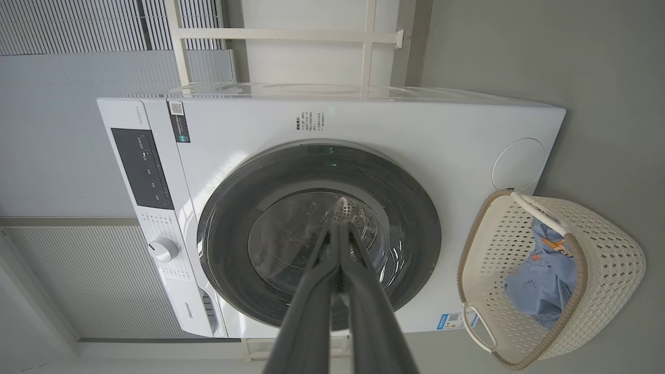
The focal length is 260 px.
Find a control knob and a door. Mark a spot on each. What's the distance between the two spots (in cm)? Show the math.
Control knob: at (163, 250), depth ≈ 51.5 cm
Door: at (416, 224), depth ≈ 45.8 cm
Offset across the image ≈ 49.1 cm
Depth offset = 51.5 - 45.8 = 5.7 cm
Distance = √(offset across the image² + depth offset²) = √(49.1² + 5.7²) = 49.4 cm
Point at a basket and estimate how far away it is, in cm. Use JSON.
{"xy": [613, 259], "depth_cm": 30.6}
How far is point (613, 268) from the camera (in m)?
0.30
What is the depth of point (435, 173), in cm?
45.7
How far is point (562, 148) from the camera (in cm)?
45.1
